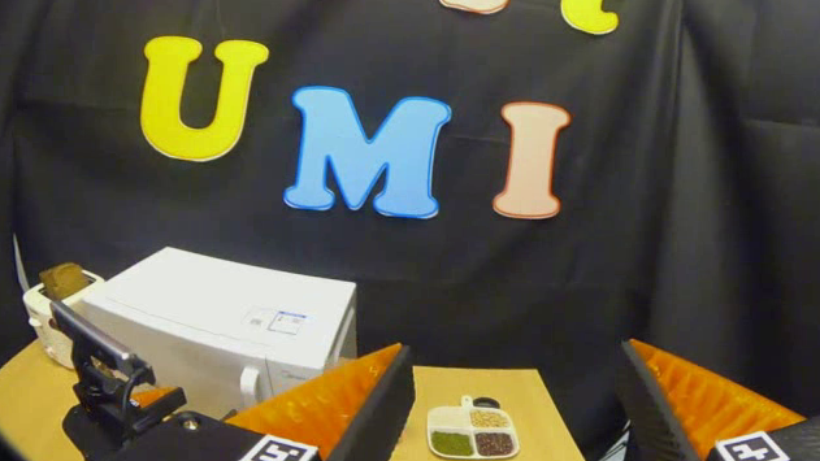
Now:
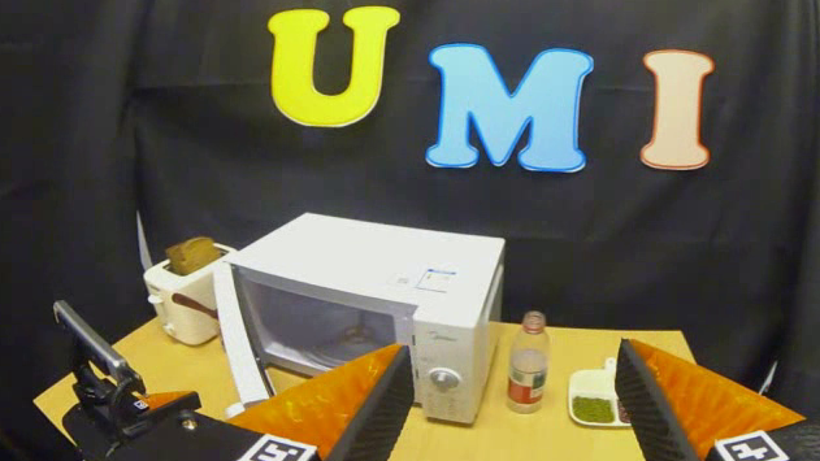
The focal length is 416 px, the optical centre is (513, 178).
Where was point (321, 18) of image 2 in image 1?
[194, 48]
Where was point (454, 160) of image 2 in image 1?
[310, 202]
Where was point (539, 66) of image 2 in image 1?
[399, 114]
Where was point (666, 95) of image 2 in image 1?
[520, 147]
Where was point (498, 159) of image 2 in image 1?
[354, 203]
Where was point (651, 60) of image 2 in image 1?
[509, 112]
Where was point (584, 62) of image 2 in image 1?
[442, 112]
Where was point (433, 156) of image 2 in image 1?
[290, 197]
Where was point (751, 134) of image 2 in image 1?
[604, 186]
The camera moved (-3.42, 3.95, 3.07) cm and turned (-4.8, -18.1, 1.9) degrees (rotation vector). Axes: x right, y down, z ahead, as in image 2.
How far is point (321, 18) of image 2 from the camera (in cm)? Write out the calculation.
In image 1: (194, 48)
Lens distortion: too large to triangulate
Depth ~ 83.8 cm
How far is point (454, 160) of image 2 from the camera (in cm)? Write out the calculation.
In image 1: (310, 202)
Lens distortion: too large to triangulate
Depth ~ 91.3 cm
